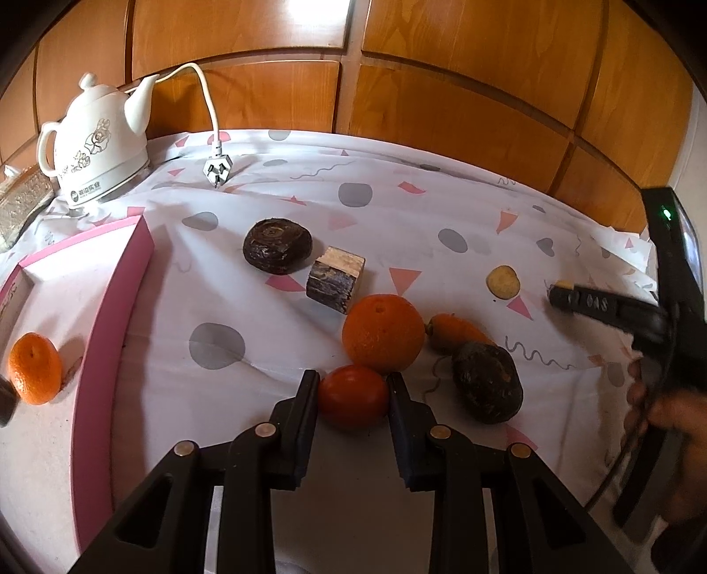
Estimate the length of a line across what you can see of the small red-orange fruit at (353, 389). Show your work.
Physical span ≈ 2.8 cm
Edges: (353, 364), (353, 431)
Apparent span = 431 - 364 = 67 px
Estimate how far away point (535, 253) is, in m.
0.250
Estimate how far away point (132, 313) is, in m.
0.127
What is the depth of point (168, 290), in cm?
14.3
